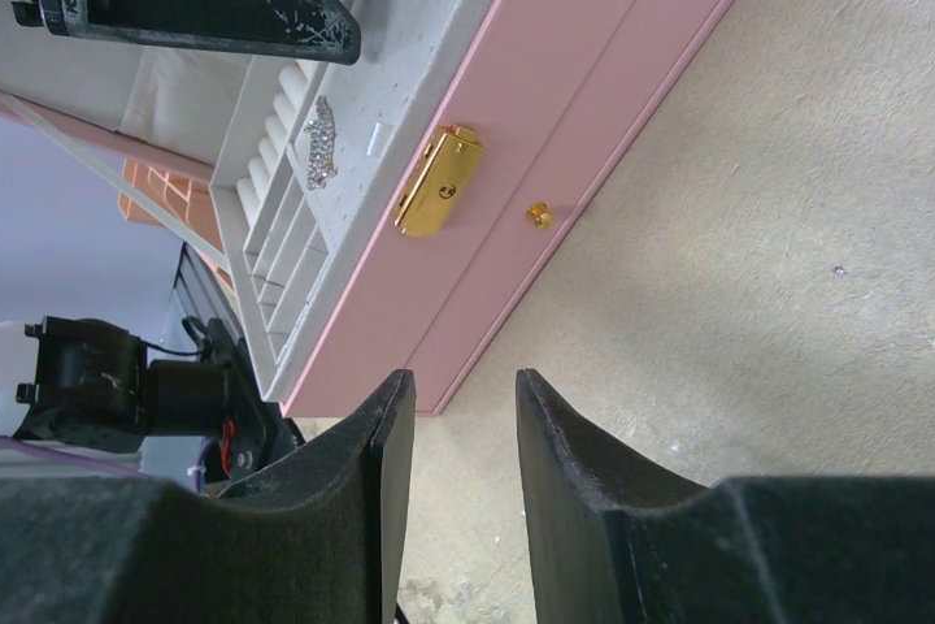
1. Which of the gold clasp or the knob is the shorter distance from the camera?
The gold clasp
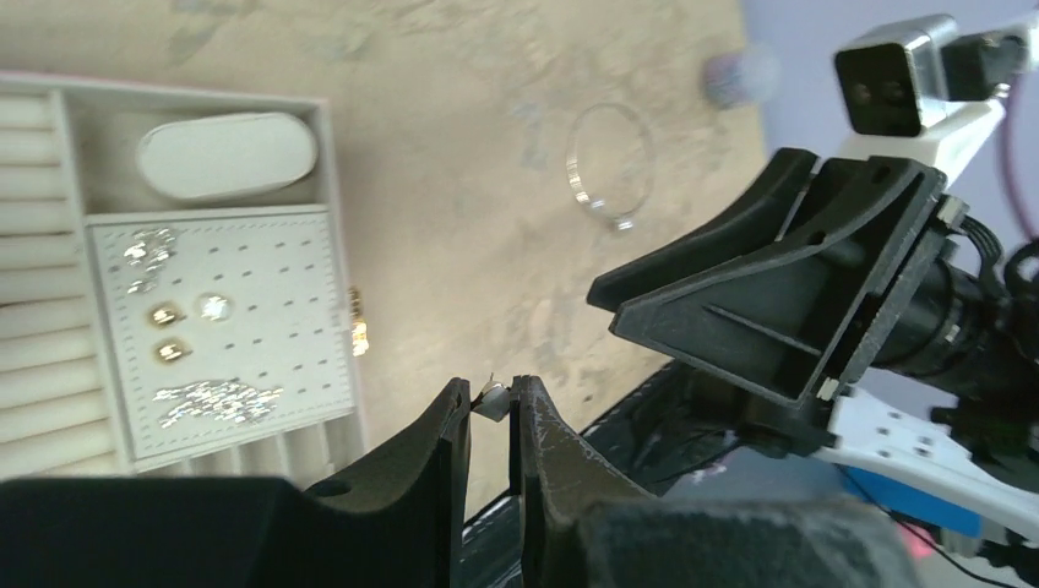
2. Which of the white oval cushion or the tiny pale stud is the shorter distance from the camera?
The tiny pale stud
